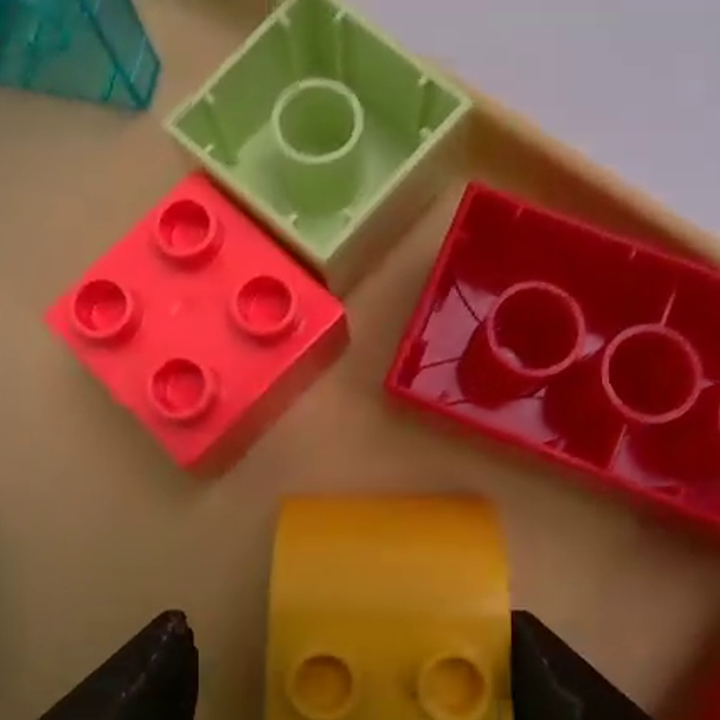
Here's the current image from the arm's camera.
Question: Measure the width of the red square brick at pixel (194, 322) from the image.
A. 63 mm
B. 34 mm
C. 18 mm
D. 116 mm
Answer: B

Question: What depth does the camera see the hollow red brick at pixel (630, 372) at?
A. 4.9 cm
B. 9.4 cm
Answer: B

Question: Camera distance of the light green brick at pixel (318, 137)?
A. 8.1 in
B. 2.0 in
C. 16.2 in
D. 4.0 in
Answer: D

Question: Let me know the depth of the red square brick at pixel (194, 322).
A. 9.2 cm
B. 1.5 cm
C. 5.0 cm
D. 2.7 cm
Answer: A

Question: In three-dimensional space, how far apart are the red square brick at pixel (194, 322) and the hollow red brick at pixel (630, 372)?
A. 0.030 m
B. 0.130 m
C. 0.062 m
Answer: C

